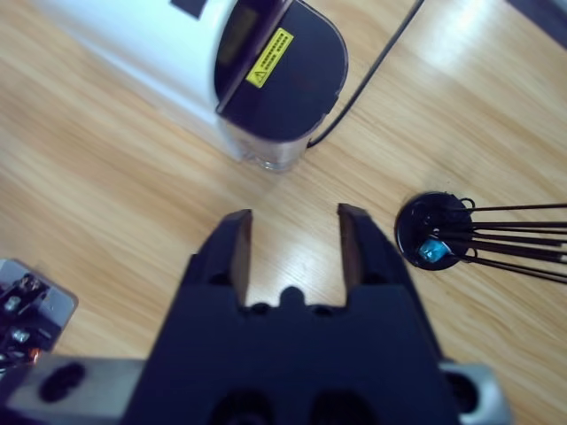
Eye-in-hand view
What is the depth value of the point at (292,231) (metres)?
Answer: 0.365 m
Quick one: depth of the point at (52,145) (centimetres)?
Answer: 34.2 cm
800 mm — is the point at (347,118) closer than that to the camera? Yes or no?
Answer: Yes
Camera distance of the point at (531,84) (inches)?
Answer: 15.0 in
